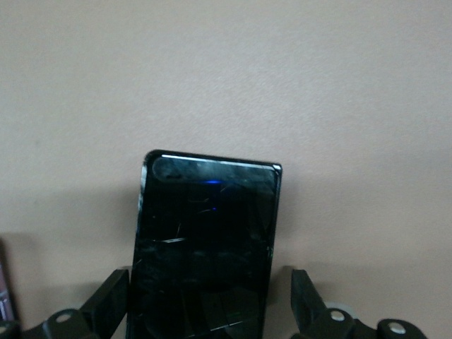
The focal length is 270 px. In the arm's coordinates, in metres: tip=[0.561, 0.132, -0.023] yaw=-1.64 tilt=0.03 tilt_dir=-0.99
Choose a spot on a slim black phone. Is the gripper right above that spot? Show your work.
Slim black phone: pixel (205, 246)
Going straight down, the gripper lands at: (211, 276)
Error right in the picture: about -0.001 m
Error up in the picture: about 0.027 m
Picture right, in the arm's axes = (cos(yaw), sin(yaw)) = (cos(-1.64), sin(-1.64)) = (-0.069, -0.998)
Picture up, in the arm's axes = (-sin(yaw), cos(yaw)) = (0.998, -0.069)
Move = error right * picture right + error up * picture up = -0.001 * (-0.069, -0.998) + 0.027 * (0.998, -0.069) = (0.027, -0.001) m
Target = tip + move = (0.561, 0.132) + (0.027, -0.001) = (0.588, 0.131) m
Distance to move = sqrt(0.027^2 + (-0.001)^2) = 0.027 m
Lined up (within 0.02 m)? 0.027 >= 0.02, so no
